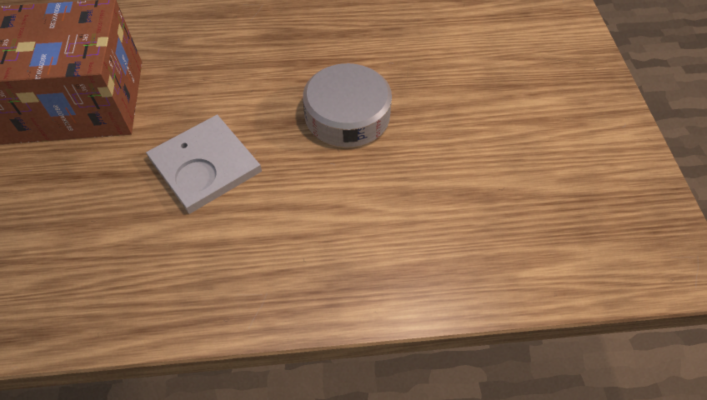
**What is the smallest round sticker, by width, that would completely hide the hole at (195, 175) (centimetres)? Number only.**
3.7

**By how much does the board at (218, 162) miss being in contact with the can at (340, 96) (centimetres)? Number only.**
6.2

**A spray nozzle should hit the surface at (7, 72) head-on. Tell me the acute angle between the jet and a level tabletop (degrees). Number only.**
90

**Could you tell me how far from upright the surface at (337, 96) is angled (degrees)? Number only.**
90

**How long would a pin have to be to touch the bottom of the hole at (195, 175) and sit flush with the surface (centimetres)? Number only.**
0.5

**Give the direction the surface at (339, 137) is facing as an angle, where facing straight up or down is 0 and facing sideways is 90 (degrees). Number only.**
90

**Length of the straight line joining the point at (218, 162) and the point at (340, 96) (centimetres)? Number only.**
13.0

